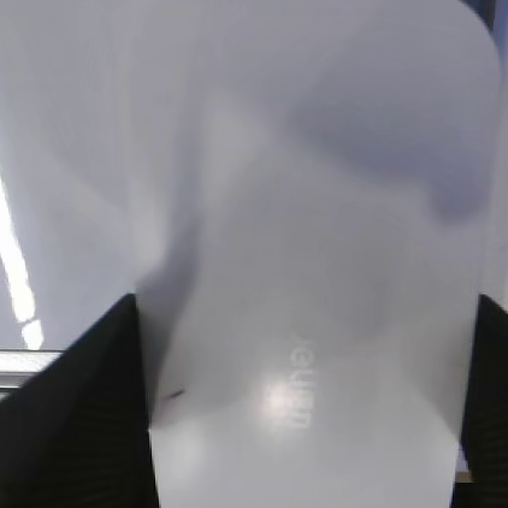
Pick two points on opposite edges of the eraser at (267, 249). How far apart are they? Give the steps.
Physical size ~ 5.9 cm
Edge pixels: (136, 249), (480, 249)
Apparent size = 480 - 136 = 344 px
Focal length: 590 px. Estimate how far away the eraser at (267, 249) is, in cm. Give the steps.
Depth = focal length * physical size / apparent size = 590 * 5.9 / 344 = 10.1 cm
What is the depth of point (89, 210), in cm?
20.5
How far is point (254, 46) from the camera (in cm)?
9.2
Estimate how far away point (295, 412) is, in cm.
11.1
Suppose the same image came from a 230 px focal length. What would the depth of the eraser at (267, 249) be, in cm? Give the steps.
Depth = focal length * physical size / apparent size = 230 * 5.9 / 344 = 3.9 cm
